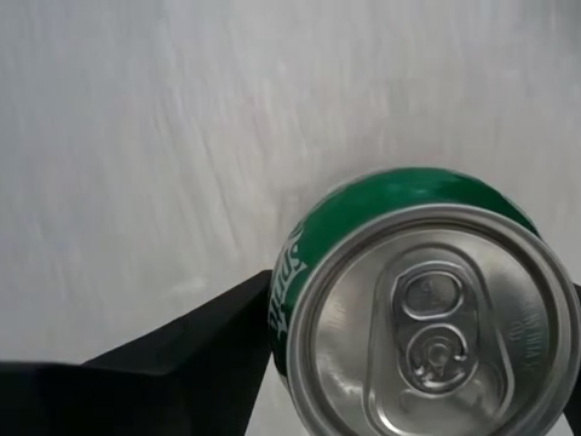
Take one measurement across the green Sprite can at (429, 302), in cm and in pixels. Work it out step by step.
Real span ≈ 5.8 cm
Edge pixels: (270, 302), (577, 302)
Span in pixels = 577 − 270 = 307 px
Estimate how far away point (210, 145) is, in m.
0.193
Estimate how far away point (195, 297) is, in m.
0.204
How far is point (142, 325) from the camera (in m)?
0.207
